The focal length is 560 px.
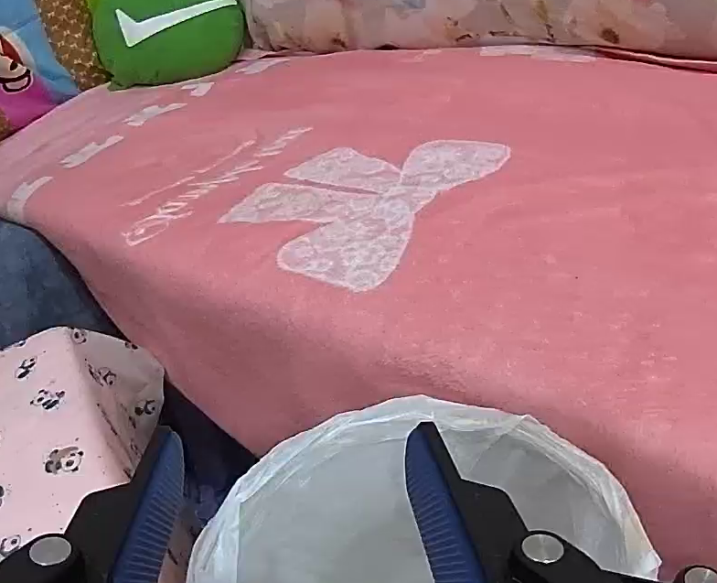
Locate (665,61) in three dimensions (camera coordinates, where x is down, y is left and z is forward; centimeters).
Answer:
(-34.9, -48.0, 73.0)

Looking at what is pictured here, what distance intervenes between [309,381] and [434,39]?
0.774 metres

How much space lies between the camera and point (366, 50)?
1.091m

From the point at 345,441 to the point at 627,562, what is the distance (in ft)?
0.619

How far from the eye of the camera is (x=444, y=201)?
517mm

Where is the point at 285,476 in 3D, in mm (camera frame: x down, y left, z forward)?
(112, 43, 330)

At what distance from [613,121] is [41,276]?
83.0 cm

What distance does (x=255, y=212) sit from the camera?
0.561 meters

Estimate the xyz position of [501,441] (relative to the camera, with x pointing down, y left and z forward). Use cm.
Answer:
(9.3, -9.1, 33.9)

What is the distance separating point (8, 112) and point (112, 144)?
38.4 centimetres

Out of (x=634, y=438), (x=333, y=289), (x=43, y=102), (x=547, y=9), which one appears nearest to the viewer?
(x=634, y=438)

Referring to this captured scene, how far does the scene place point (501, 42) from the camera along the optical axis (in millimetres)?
905

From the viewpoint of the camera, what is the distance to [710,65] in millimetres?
679

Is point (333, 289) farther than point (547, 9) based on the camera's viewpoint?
No

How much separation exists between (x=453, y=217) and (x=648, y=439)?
0.267 metres

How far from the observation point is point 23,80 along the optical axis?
100.4 cm

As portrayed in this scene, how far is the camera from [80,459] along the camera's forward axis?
386 millimetres

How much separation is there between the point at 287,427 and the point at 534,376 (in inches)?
10.16

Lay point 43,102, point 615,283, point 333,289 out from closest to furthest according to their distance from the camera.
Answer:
point 615,283 < point 333,289 < point 43,102

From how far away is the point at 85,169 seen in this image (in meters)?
0.791

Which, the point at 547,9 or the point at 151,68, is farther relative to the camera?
the point at 151,68

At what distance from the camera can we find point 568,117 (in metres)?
0.620

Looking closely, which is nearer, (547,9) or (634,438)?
(634,438)
